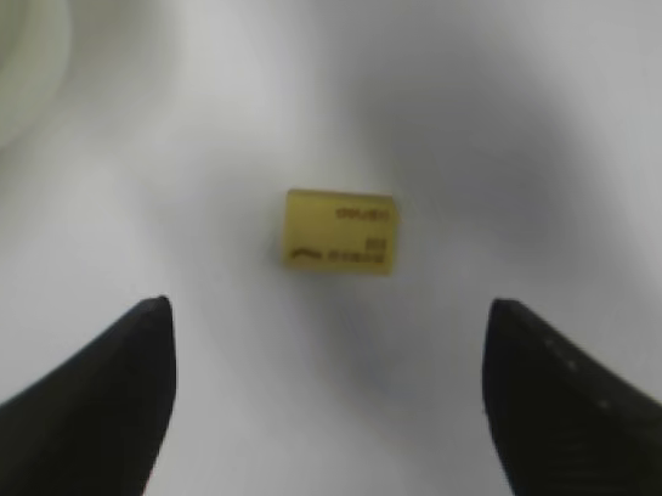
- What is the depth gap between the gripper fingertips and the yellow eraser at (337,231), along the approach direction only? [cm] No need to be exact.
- 5 cm
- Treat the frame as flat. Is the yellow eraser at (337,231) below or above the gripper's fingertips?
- above
